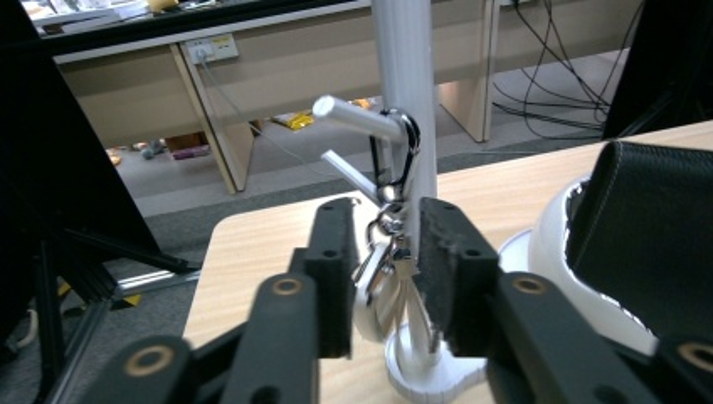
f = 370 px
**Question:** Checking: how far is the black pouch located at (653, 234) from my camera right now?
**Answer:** 189 mm

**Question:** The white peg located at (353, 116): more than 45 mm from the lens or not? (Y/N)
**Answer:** Y

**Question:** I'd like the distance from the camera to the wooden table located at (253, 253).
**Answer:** 382 mm

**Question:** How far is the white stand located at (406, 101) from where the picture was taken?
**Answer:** 131 mm

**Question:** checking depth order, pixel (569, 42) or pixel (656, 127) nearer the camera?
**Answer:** pixel (656, 127)

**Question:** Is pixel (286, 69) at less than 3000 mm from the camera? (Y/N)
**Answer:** Y

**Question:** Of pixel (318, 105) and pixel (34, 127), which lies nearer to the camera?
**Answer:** pixel (318, 105)

